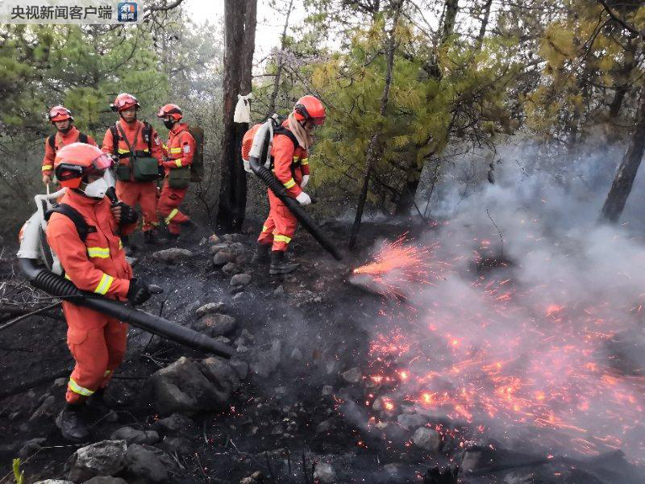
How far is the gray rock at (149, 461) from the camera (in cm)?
298.4
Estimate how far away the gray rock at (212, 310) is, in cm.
522.7
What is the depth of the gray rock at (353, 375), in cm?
436.7
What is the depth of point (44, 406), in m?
3.84
